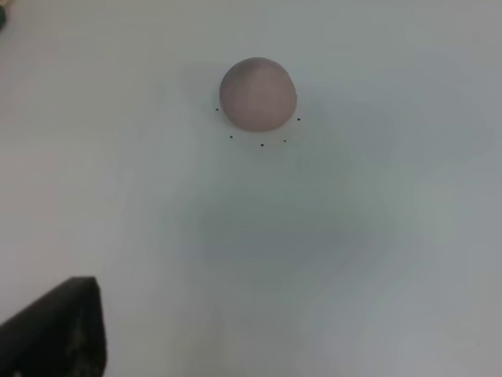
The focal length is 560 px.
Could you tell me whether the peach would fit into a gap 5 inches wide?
yes
